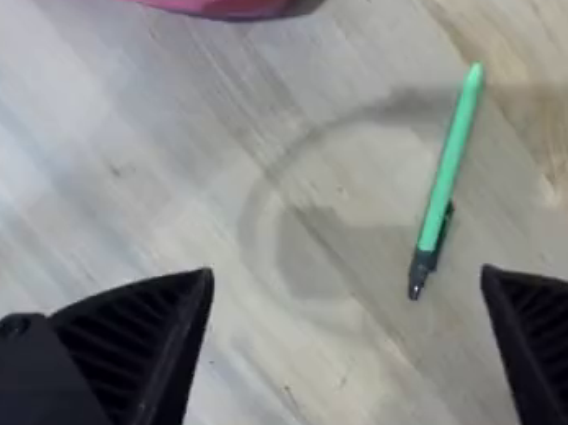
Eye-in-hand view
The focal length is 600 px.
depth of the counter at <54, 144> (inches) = 15.6
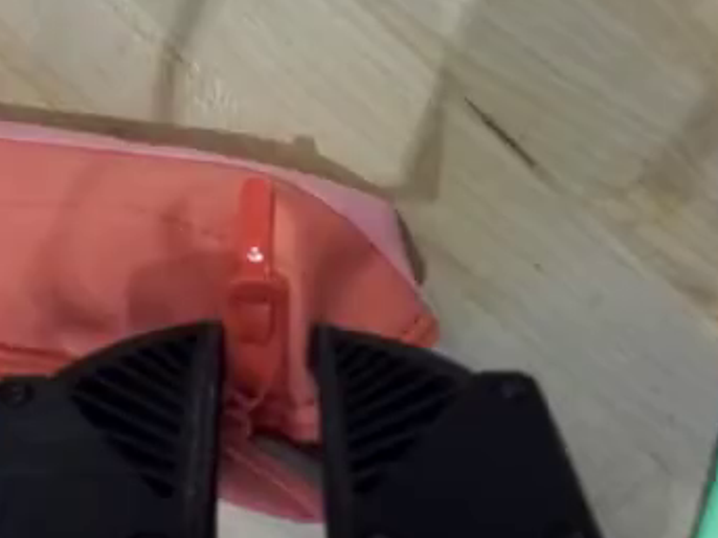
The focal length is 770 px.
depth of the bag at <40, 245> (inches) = 8.1
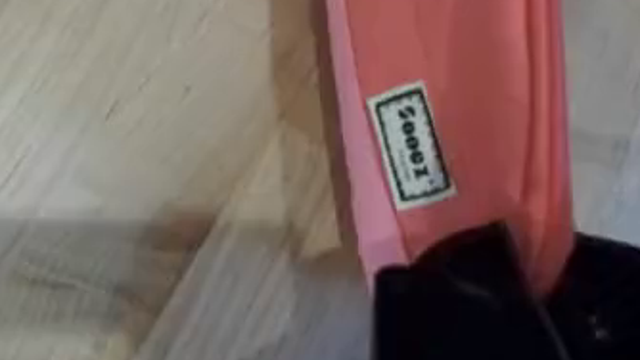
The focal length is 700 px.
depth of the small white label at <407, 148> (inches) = 7.6
